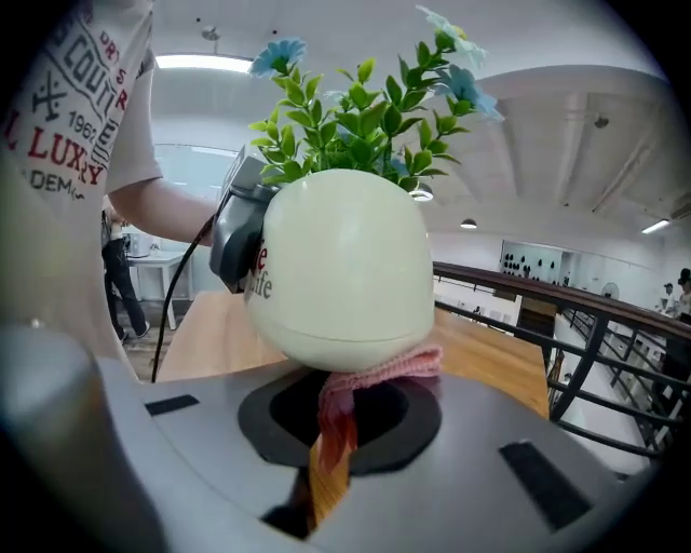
Looking through the camera, pixel <214, 365> is about 25 centimetres away.
The depth at pixel <434, 252> is 626 centimetres.
From the camera's viewpoint, the closer of pixel <232, 321> and pixel <471, 258> is pixel <232, 321>.
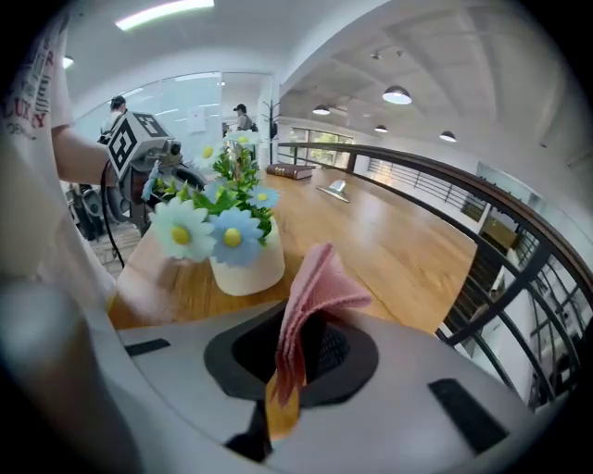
Looking through the camera, pixel <422, 269> is about 22 centimetres away.
The depth at pixel <422, 290> is 18 centimetres.
From the camera's viewpoint, the closer of pixel <403, 162> and pixel <289, 235> is pixel <289, 235>.
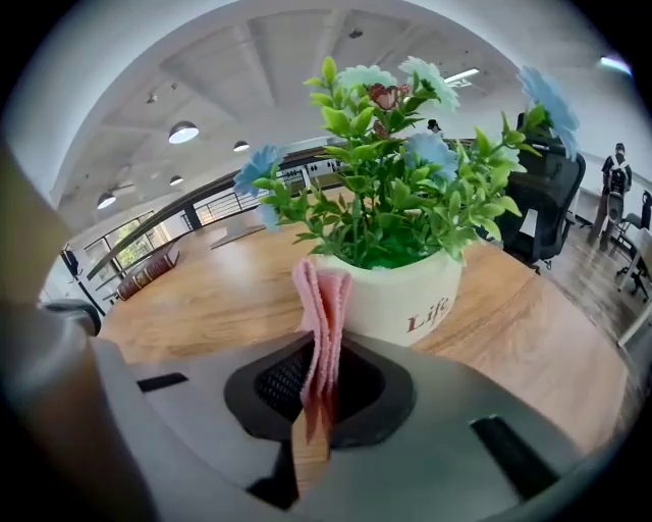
Looking through the camera, pixel <226, 132> is about 395 centimetres away.
The depth at pixel <281, 310> is 17 centimetres.
From the camera's viewpoint, the closer of pixel <236, 236> and pixel <310, 152> is pixel <236, 236>.
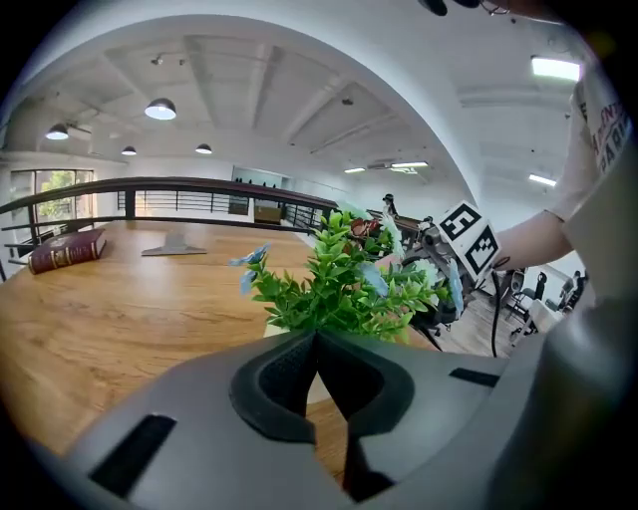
Looking through the camera, the foliage located at <340, 284> is about 11 centimetres away.
The depth at pixel <443, 266> is 18 centimetres.
From the camera's viewpoint, the closer of pixel <292, 201> and pixel <318, 290> is pixel <318, 290>.
